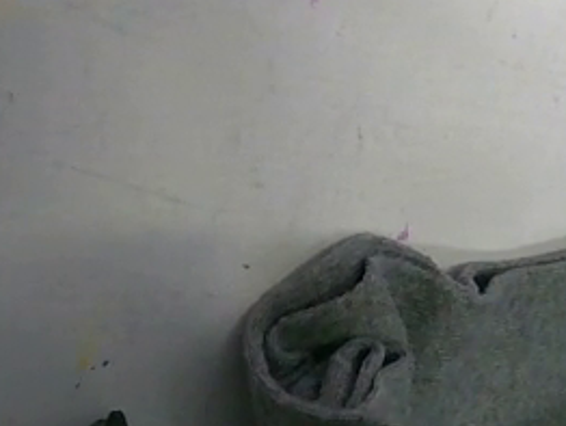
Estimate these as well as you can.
Give me the direct distance from the surface at 171,353 to the surface at 223,150. Answer in a sentence.

The distance of the surface at 171,353 from the surface at 223,150 is about 3.8 centimeters.

how far away is the surface at 9,55 from the camera in this shot
Answer in a sentence.

In camera coordinates, the surface at 9,55 has a depth of 12.5 centimeters.

How far away does the surface at 223,150 sit from the point where this was shot? Answer in a sentence.

The z-distance from the camera to the surface at 223,150 is 15.0 centimeters.

What's the camera depth reading for the surface at 266,260? Answer in a sentence.

In camera coordinates, the surface at 266,260 has a depth of 16.2 centimeters.

Distance of the surface at 227,137 from the lens? Answer in a sentence.

In camera coordinates, the surface at 227,137 has a depth of 15.0 centimeters.

In this picture, how far from the camera is the surface at 91,81? Answer in a sentence.

Seen from the camera, the surface at 91,81 lies at a depth of 13.3 centimeters.

